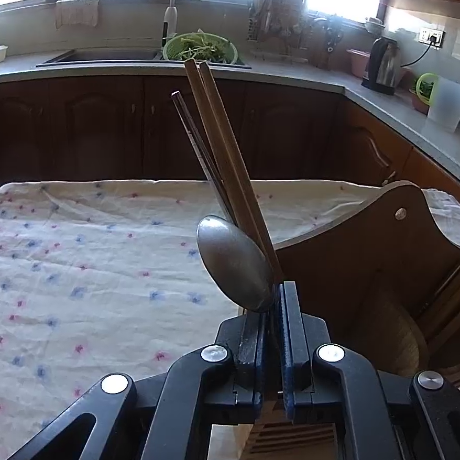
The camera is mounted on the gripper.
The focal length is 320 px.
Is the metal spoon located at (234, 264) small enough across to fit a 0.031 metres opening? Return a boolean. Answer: true
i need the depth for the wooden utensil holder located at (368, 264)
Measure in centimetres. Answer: ~16.1 centimetres
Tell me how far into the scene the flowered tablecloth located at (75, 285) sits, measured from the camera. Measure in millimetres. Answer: ~270 millimetres
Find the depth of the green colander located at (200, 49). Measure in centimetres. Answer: ~117.3 centimetres
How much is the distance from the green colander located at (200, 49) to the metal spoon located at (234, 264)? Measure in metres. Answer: ~1.287 metres
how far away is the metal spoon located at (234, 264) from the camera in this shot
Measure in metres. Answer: ~0.099 metres
